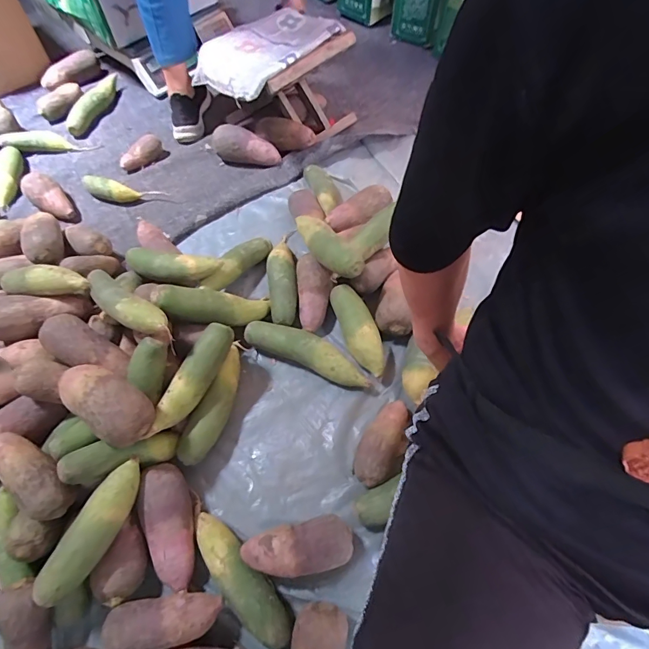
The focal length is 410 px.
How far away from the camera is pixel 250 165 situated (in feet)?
3.464

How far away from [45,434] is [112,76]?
1087 mm

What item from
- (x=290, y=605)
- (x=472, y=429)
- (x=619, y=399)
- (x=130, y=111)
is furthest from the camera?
(x=130, y=111)

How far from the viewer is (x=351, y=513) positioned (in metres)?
0.643

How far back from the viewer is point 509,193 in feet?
0.693

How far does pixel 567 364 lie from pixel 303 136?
2.967 ft

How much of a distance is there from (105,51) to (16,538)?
1355mm

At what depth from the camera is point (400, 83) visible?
1276 mm

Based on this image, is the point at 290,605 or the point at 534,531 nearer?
the point at 534,531

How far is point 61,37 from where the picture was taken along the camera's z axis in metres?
1.488

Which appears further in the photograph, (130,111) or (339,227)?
(130,111)

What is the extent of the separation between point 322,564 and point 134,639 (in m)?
0.262

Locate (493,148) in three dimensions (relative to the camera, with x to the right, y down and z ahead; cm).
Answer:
(7.6, -7.9, 19.6)

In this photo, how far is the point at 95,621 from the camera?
21.84 inches

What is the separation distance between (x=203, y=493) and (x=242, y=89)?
2.731ft

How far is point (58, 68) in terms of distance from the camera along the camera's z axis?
48.09 inches

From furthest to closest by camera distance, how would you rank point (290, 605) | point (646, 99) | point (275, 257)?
point (275, 257) > point (290, 605) > point (646, 99)

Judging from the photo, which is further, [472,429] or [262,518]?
[262,518]

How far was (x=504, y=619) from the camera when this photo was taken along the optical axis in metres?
0.302

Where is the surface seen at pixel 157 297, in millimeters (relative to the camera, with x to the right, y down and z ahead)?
(-279, -43, 679)

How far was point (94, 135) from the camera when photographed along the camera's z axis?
1134 millimetres

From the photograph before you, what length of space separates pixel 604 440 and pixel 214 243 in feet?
2.728

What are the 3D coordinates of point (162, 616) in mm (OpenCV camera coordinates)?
(-212, 381, 503)
